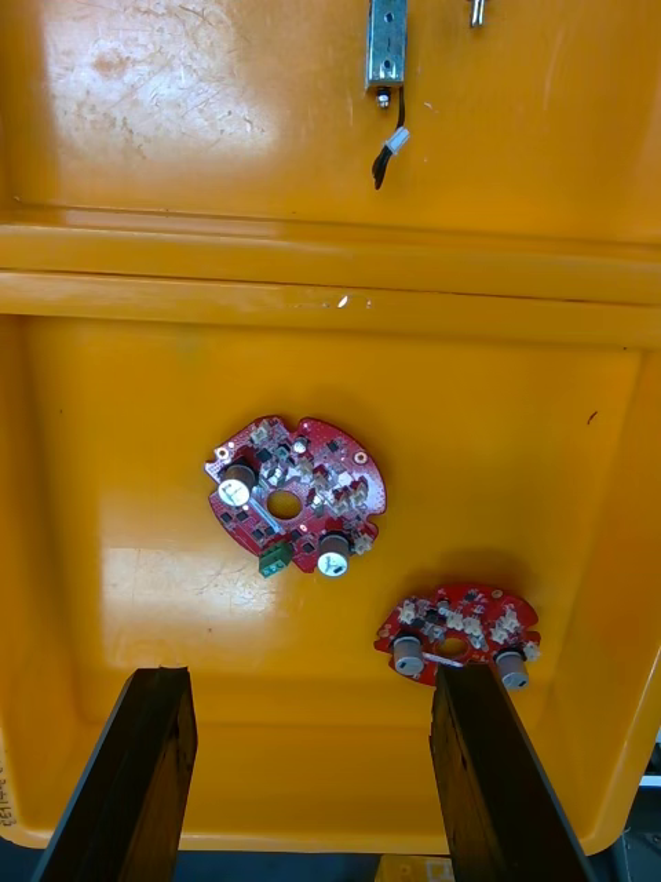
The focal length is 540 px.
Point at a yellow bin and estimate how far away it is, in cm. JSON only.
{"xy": [159, 148], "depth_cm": 22.9}
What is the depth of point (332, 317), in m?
0.192
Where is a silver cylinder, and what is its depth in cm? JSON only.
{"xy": [406, 656], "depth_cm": 30.1}
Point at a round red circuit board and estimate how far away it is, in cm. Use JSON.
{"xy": [485, 623], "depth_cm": 30.5}
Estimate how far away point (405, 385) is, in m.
0.267
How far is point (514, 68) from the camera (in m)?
0.220
